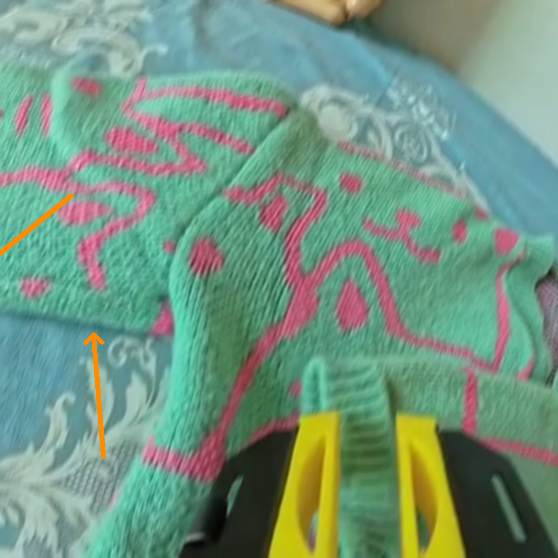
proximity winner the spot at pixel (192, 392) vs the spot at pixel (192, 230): The spot at pixel (192, 392)
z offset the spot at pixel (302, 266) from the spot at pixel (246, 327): 4.1 centimetres
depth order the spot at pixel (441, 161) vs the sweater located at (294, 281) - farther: The spot at pixel (441, 161)
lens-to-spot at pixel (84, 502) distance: 17.3 centimetres
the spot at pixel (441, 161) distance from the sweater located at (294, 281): 30.2 centimetres
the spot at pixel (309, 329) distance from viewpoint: 24.4 centimetres
